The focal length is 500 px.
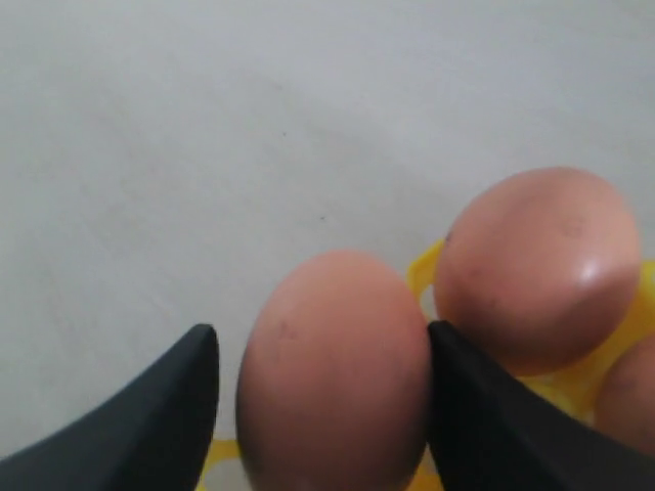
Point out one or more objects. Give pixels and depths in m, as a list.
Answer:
- brown egg [333,378]: 0.092 m
- tray cup [573,384]: 0.137 m

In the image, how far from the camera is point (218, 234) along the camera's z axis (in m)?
0.21

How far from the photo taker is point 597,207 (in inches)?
4.38

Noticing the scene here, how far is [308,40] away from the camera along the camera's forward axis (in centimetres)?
29.0

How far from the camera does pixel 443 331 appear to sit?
11.2 cm

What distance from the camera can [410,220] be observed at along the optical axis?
0.660 ft

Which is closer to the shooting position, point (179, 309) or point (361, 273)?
point (361, 273)

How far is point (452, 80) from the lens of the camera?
248 millimetres

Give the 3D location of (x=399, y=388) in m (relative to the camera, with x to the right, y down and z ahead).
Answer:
(0.014, 0.031, 0.095)

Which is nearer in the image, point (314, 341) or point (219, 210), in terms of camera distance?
point (314, 341)

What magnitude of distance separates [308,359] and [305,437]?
0.01 meters

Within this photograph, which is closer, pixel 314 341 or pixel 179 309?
pixel 314 341

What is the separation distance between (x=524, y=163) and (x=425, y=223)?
0.165ft

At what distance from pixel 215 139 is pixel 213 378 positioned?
161mm

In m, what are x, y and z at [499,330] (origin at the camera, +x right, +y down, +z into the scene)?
(0.037, 0.023, 0.109)

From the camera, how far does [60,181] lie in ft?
0.83

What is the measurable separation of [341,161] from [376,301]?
132 millimetres

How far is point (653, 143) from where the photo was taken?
0.20m
